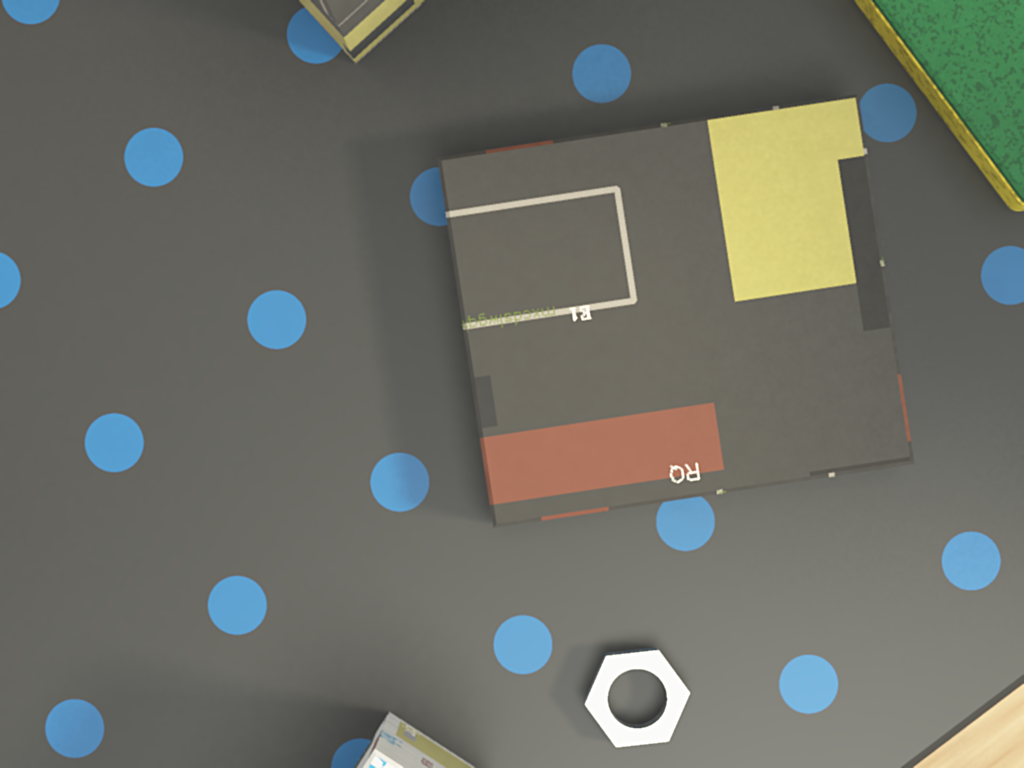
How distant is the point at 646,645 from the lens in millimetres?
762

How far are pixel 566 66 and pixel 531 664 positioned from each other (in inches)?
5.06

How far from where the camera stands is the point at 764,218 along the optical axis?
73.5 centimetres

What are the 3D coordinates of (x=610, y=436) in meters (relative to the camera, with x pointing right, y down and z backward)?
(0.020, 0.011, -0.735)

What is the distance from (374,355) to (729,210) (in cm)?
8.5

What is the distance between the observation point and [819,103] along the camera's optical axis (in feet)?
2.41

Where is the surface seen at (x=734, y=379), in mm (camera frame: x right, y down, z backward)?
(46, -1, -735)

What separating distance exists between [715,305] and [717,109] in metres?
0.05

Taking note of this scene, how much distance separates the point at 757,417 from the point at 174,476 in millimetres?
127

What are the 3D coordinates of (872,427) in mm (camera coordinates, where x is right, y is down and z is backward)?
(75, 9, -735)

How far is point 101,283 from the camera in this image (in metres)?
0.76

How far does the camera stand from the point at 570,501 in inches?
28.95

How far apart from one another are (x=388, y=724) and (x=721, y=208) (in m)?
0.13

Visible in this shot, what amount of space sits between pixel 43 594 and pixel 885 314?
18.9cm

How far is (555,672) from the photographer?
2.499ft

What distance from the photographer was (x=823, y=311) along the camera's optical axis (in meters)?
0.73

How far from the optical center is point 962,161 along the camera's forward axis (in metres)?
0.76

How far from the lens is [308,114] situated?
0.76m
